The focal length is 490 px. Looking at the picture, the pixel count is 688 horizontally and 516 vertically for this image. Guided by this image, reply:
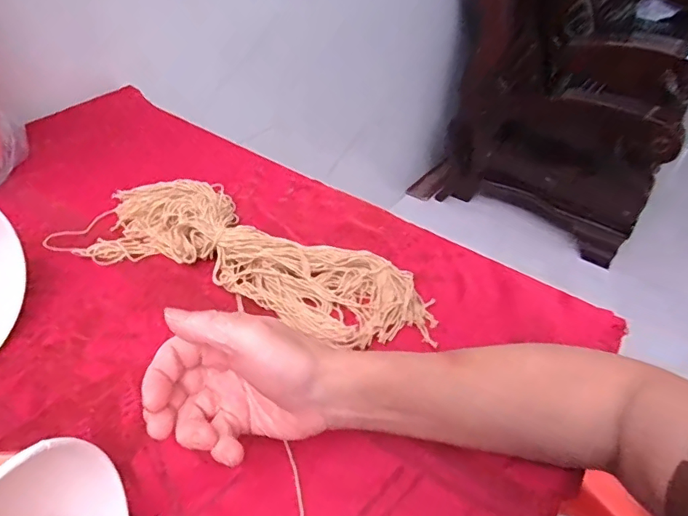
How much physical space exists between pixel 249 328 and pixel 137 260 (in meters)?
0.264

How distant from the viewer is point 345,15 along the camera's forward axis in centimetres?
157.0

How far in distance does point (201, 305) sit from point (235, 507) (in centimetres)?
19.2

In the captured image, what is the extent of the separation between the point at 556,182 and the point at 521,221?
23.8cm

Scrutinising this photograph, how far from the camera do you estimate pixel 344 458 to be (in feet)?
1.182

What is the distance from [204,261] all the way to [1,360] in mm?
189

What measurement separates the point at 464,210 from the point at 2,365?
175.4 centimetres

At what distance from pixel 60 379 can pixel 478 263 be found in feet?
1.310

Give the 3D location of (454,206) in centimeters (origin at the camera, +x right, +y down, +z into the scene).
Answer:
(44.6, -20.6, 196.7)

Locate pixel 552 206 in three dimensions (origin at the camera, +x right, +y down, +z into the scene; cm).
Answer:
(73.4, -18.1, 172.2)

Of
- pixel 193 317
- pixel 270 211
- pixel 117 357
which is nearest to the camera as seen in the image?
pixel 193 317

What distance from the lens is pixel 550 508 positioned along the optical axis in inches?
13.48

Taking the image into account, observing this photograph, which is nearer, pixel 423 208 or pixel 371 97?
pixel 371 97

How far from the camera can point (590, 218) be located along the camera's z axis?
1.684 metres

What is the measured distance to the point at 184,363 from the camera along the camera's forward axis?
12.54 inches

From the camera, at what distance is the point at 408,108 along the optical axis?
1.761 m

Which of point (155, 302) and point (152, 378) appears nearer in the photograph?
point (152, 378)

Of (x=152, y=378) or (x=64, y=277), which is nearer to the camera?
(x=152, y=378)

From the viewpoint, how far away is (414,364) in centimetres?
31.8

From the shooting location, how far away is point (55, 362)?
1.349 feet

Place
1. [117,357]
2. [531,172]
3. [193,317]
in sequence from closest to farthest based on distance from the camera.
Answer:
[193,317] < [117,357] < [531,172]

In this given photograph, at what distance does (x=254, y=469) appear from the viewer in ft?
1.140

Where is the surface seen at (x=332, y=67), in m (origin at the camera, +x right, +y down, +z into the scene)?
(-0.039, -0.661, 1.693)
